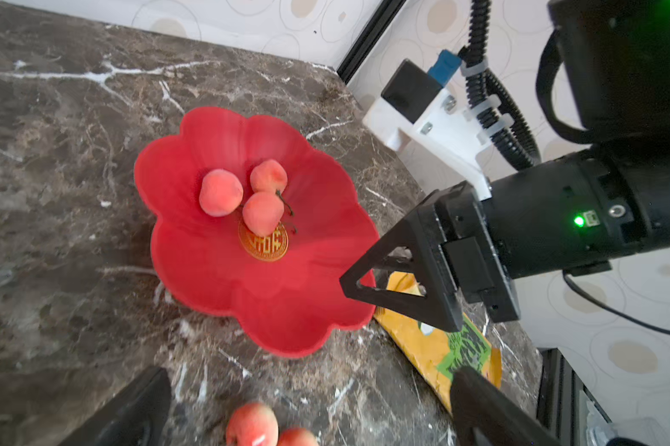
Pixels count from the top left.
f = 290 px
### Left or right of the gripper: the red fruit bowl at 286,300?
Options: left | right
left

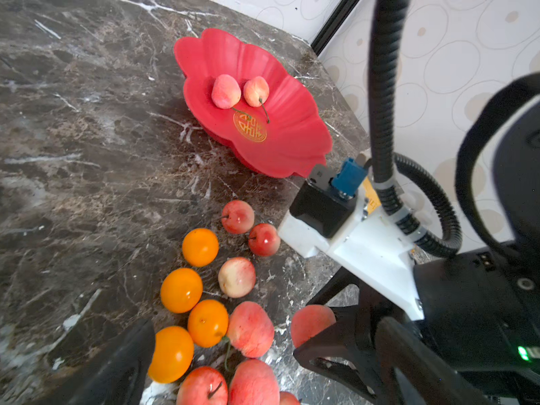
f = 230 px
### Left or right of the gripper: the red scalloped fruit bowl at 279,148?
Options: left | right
right

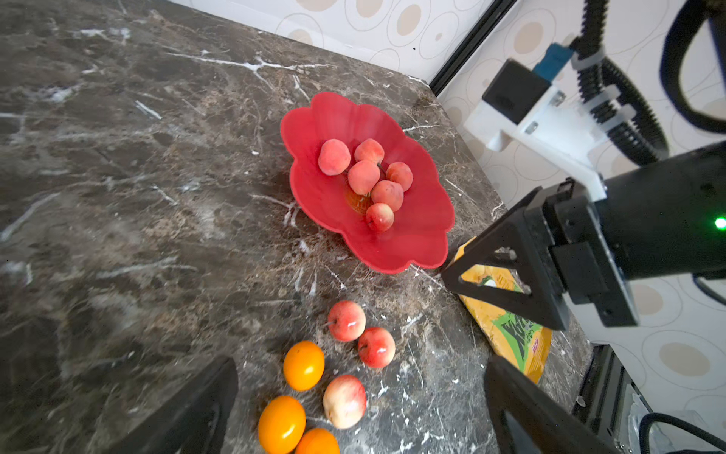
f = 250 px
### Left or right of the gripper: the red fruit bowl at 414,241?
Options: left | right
right

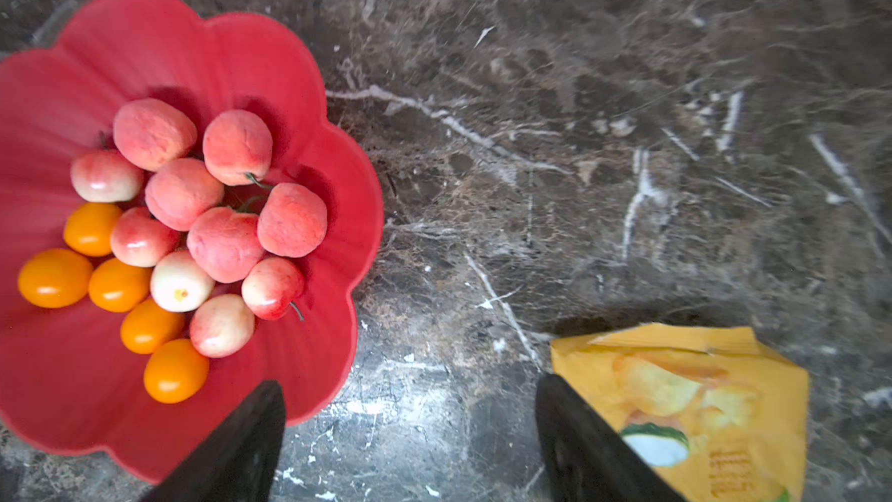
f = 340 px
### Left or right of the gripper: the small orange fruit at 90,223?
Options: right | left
left

